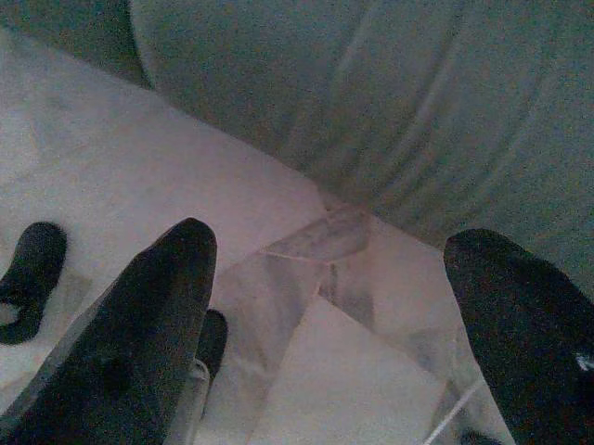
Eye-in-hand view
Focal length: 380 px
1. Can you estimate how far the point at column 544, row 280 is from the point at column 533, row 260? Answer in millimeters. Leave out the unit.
8
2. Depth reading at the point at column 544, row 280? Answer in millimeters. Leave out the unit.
71
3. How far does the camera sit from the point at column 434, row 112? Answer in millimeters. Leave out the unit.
230
